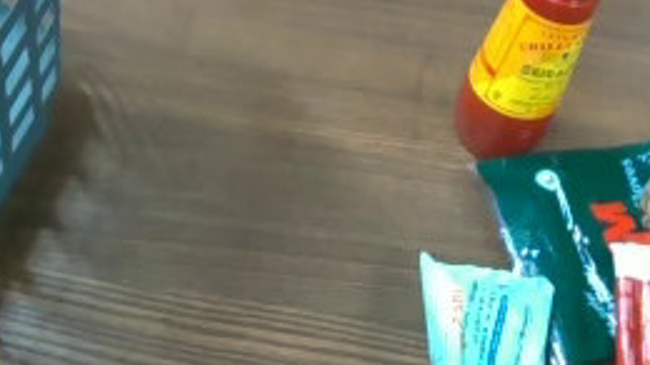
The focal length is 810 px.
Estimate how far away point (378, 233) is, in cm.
48.3
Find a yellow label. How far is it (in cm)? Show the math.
Location: (521, 71)
Opposite edges: (485, 38), (567, 79)
Apparent size = √((567 − 485)² + (79 − 38)²) = 92 px
Physical size ≈ 5.4 cm
Depth = focal length × physical size ÷ apparent size = 810 × 5.4 ÷ 92 = 47.5 cm
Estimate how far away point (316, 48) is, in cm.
56.2
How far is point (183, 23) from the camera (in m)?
0.554
